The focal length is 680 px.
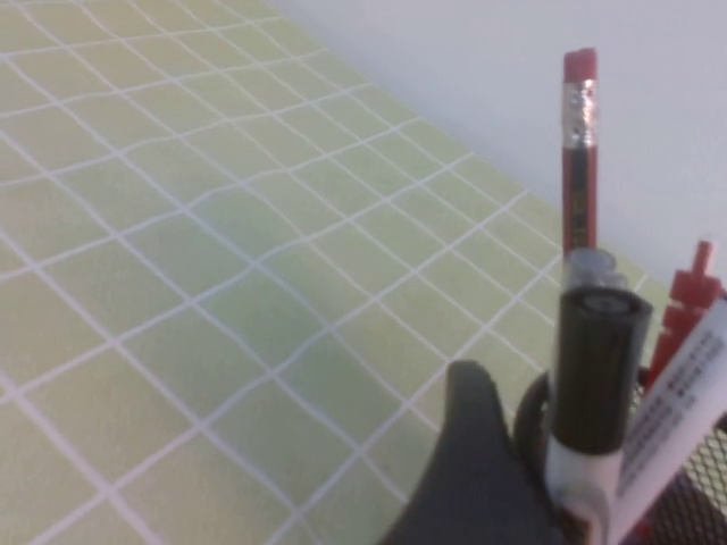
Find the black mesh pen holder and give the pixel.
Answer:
(687, 512)

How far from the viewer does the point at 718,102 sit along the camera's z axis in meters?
0.399

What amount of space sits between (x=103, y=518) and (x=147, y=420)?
0.040 m

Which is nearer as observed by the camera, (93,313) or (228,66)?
(93,313)

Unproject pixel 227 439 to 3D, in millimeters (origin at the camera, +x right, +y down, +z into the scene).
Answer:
(-47, 59, 253)

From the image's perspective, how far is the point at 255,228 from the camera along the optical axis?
351mm

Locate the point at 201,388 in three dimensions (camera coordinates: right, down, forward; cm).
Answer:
(-5.9, 4.2, 26.7)

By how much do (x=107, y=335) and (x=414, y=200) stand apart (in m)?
0.211

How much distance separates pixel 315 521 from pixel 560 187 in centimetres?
31.7

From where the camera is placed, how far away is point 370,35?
52.6 centimetres

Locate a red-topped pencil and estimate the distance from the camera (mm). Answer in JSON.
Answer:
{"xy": [578, 148], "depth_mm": 148}

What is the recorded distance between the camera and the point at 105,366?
0.260m

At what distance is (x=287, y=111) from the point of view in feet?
1.471

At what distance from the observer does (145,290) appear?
0.969ft

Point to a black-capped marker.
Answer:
(598, 363)

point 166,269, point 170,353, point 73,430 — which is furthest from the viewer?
point 166,269

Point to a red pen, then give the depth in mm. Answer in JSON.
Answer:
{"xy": [687, 296], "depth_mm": 193}

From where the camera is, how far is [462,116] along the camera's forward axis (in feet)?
1.648

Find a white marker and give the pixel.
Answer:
(683, 416)

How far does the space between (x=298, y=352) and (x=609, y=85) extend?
276 millimetres

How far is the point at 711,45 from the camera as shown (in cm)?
39.0

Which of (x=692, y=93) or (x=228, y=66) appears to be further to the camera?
(x=228, y=66)
